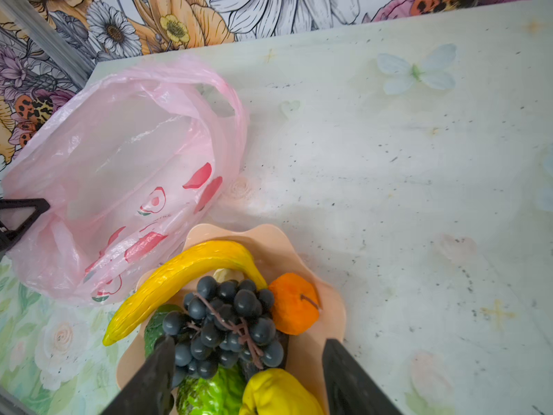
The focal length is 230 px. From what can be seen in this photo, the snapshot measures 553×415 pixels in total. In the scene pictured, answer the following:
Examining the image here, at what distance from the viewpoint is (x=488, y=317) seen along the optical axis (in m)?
0.255

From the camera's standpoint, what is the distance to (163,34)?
0.515 m

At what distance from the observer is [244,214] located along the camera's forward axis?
1.140 feet

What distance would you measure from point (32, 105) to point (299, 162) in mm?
684

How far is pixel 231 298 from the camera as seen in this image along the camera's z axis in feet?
0.632

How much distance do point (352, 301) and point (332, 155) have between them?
189 mm

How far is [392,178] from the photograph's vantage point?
32.6cm

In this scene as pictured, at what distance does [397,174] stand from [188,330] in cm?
30.3

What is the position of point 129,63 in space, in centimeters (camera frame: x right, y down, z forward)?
(-37.6, -34.2, 56.5)

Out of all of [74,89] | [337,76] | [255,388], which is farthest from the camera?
[74,89]

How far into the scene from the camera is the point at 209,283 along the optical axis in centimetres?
19.7

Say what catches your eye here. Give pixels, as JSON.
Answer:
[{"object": "cream pear", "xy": [227, 275]}]

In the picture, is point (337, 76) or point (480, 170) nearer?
point (480, 170)

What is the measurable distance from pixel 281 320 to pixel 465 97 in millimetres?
365

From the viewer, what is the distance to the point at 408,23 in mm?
418

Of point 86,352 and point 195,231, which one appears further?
point 86,352

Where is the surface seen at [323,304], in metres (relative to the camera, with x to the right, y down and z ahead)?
(0.045, 0.090, 0.234)

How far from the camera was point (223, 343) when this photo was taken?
0.183m
